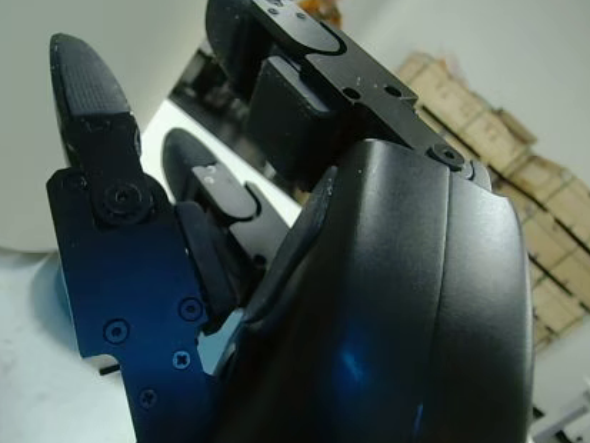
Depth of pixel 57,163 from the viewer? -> Roughly 7.0 inches.
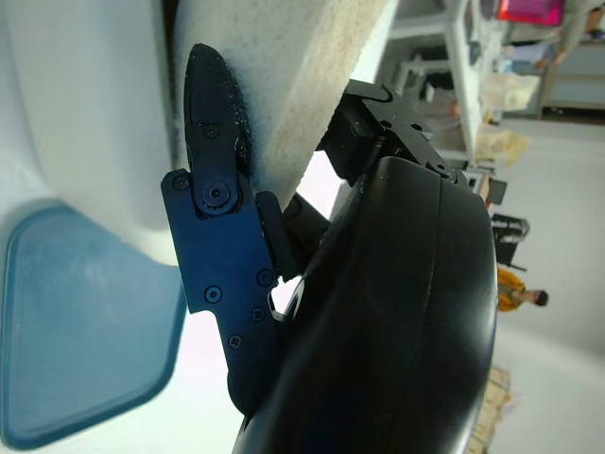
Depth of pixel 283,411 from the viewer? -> Roughly 2.1 inches.
